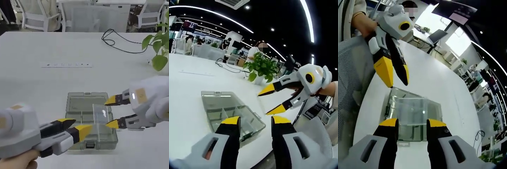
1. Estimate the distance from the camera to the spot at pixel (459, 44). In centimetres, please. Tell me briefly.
Around 422.4 cm.
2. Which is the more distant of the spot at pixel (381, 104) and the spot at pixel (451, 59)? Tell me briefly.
The spot at pixel (451, 59), by depth.
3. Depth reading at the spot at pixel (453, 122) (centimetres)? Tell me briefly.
Maybe 37.0 cm.
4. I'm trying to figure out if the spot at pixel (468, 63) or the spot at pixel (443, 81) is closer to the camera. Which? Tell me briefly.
The spot at pixel (443, 81) is closer.
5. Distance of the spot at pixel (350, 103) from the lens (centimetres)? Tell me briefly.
Somewhere near 14.4 cm.
